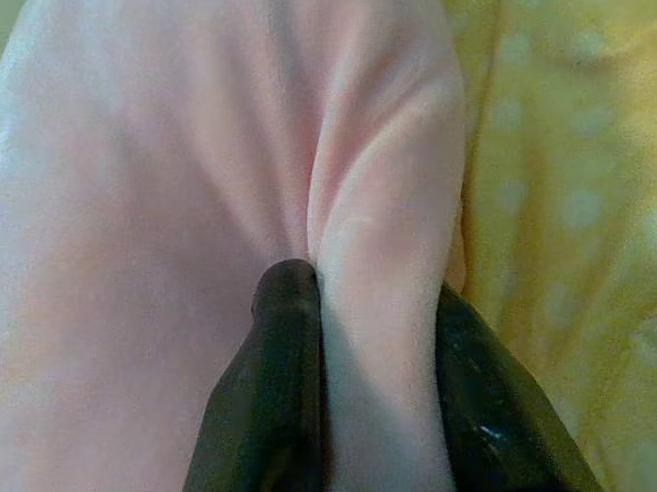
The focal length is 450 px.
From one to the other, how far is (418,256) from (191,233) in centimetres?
5.1

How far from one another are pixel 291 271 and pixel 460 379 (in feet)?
0.11

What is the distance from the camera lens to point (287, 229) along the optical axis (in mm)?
100

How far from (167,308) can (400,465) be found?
0.193 feet

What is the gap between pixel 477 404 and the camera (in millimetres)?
62

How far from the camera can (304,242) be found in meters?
0.10

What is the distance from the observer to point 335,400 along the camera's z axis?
0.07 meters

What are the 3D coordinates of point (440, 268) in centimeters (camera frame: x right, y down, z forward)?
(1.9, 0.4, 7.9)

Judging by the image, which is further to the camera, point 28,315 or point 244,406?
point 28,315

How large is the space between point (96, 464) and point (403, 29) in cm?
10.3

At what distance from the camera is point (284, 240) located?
10.0cm

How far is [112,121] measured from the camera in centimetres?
10.4

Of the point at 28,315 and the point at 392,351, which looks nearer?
the point at 392,351

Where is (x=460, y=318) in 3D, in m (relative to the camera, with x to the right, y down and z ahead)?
(0.021, 0.011, 0.072)

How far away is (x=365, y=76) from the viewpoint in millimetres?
94

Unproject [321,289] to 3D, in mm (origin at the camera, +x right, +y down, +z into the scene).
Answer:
(-1, 8, 81)

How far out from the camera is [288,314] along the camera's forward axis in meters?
0.07

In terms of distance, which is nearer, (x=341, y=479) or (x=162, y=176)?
(x=341, y=479)

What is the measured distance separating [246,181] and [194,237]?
1.7 cm

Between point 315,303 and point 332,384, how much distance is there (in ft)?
0.05

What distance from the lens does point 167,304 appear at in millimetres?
97
